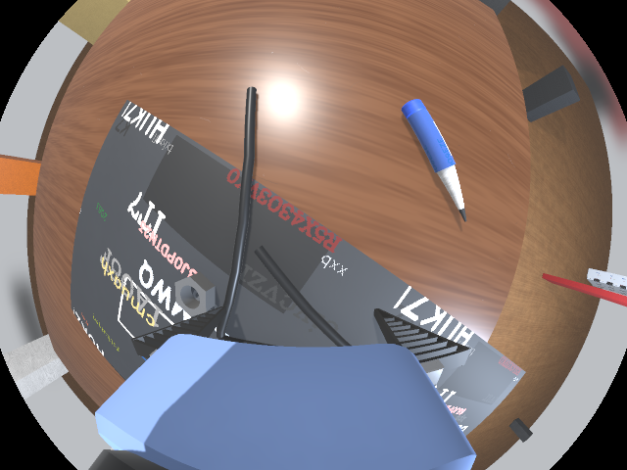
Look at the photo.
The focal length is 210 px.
As the crow flies, the nut at (188, 298) to the marker at (435, 149) is 7.5 inches.
Relative to the camera, the nut at (188, 298) sits at a depth of 4.9 inches.
The Euclidean distance from the surface at (320, 82) to the surface at (204, 109) measures 3.5 inches.
